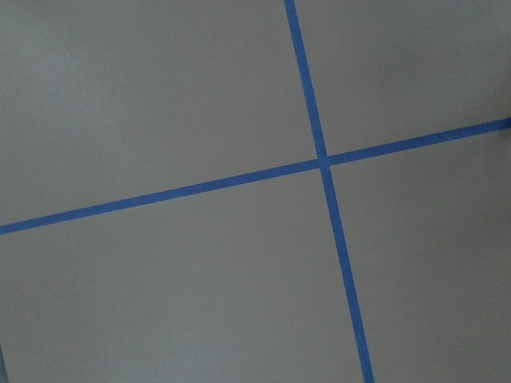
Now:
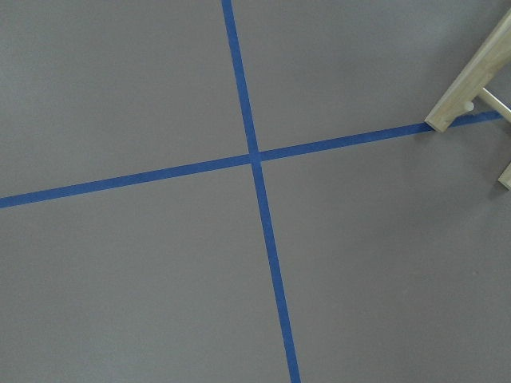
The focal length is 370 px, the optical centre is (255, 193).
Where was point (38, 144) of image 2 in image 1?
[119, 157]
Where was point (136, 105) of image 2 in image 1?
[206, 115]
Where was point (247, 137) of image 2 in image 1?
[316, 141]
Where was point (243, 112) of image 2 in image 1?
[311, 116]
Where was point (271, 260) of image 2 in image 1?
[342, 266]
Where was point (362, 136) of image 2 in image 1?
[440, 135]
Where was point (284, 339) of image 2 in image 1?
[358, 345]
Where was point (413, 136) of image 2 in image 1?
[498, 133]
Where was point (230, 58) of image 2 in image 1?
[296, 62]
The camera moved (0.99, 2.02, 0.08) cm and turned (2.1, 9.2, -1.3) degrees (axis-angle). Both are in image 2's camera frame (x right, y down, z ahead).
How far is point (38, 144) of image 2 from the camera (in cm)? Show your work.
Match in image 1: (119, 157)
Lens distortion: small
Corrected for the turn = (119, 157) rotated by (-2.1, -9.2, 1.3) degrees = (48, 164)
Parallax in y = 164 - 144 = 20 px
Pixels from centre = 164 - 193 = -29 px
Depth = (focal length · move down - pixels from centre · move ahead) / parallax = (370 · 2.02 - (-29) · 0.08) / 20 = (747.4 - (-2.32)) / 20 = 749.72 / 20 = 37.5 cm
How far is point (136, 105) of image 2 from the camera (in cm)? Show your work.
Match in image 1: (206, 115)
Lens distortion: small
Corrected for the turn = (206, 115) rotated by (-2.1, -9.2, 1.3) degrees = (146, 125)
Parallax in y = 125 - 105 = 20 px
Pixels from centre = 125 - 193 = -68 px
Depth = (focal length · move down - pixels from centre · move ahead) / parallax = (370 · 2.02 - (-68) · 0.08) / 20 = (747.4 - (-5.44)) / 20 = 752.84 / 20 = 37.6 cm
